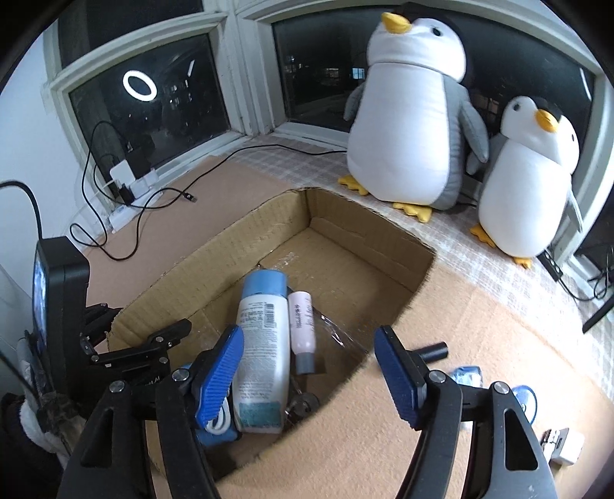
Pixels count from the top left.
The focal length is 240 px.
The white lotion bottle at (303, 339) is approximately 0.8 inches in width.
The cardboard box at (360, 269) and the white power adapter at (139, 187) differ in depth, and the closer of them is the cardboard box.
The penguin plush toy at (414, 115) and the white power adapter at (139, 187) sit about 19.3 inches from each other.
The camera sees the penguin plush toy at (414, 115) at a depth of 8.3 inches.
